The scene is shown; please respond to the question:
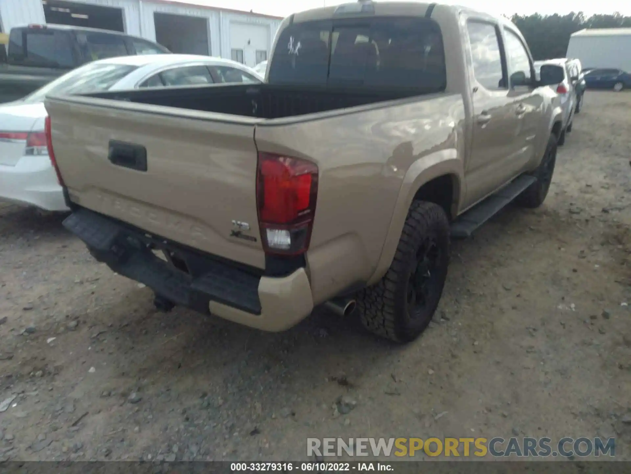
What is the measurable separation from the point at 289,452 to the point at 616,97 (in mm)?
26209

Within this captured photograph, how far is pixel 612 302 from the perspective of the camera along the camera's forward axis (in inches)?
141

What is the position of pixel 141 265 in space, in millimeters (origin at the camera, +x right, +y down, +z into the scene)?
(-985, 159, 2658)

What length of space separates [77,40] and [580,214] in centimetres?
774

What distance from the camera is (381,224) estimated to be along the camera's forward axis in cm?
241

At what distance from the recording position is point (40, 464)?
2.20 meters

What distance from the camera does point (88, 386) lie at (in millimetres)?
2689

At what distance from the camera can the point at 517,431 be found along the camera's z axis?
239 centimetres

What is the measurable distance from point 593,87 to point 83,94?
32702mm

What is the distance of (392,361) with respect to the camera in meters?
2.93

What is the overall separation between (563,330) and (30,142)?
15.4 ft

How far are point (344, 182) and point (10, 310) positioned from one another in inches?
110

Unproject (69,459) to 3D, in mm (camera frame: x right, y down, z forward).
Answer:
(-1165, 1051, 2227)

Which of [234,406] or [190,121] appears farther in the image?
[234,406]

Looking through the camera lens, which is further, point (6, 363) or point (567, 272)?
point (567, 272)

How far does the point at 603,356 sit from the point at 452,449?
4.43 feet

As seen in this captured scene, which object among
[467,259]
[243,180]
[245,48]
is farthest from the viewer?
[245,48]

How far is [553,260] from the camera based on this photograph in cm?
432

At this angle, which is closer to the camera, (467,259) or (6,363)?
(6,363)

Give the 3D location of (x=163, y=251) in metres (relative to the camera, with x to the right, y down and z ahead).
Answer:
(-0.81, 0.08, 2.51)

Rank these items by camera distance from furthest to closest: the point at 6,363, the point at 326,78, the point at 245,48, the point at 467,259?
the point at 245,48 > the point at 467,259 > the point at 326,78 > the point at 6,363

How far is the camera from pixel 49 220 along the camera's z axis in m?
5.16

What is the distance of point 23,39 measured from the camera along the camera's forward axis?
8109 mm
